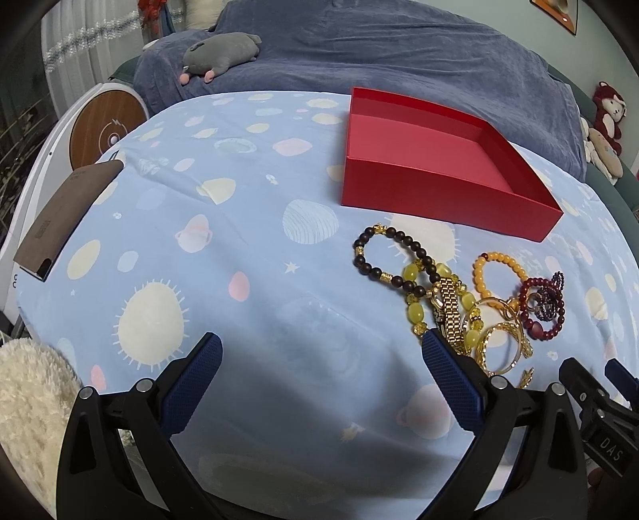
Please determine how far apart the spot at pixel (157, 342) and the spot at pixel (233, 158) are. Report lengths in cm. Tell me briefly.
approx 21.5 centimetres
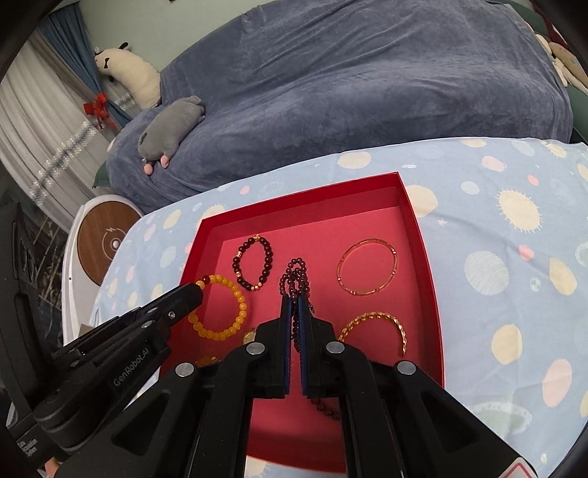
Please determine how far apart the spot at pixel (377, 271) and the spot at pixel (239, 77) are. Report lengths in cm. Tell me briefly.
approx 120.9 centimetres
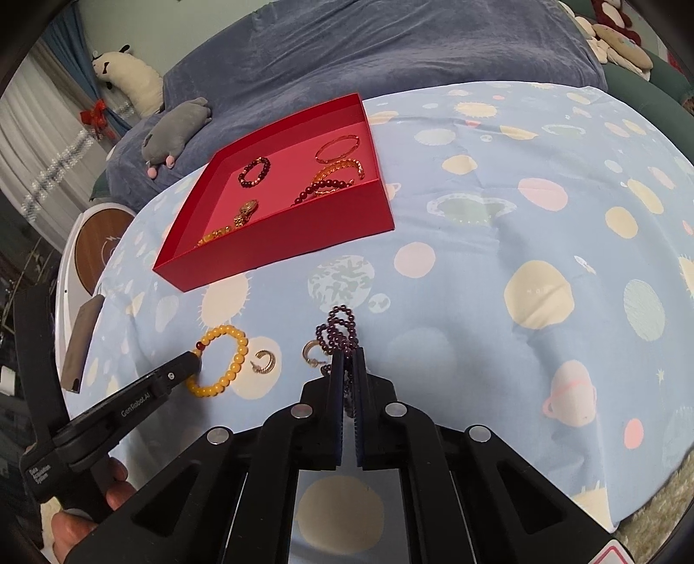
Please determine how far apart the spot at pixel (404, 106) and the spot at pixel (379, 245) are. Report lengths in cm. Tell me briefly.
approx 29.3 centimetres
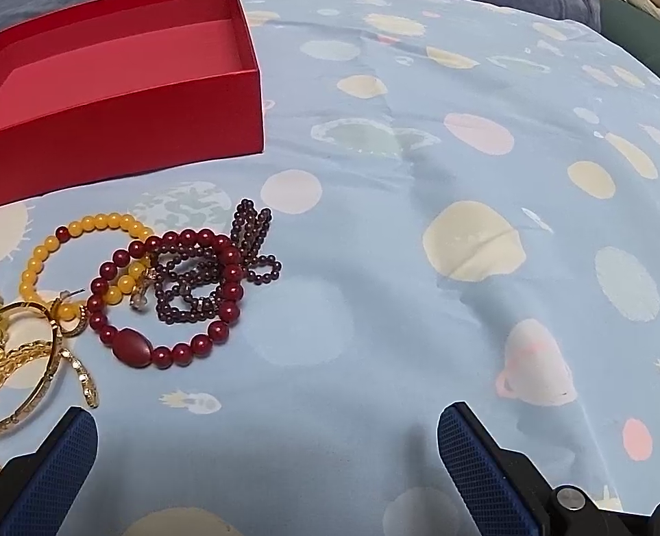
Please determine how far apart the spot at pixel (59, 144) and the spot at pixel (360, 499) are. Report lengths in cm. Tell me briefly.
approx 20.8 centimetres
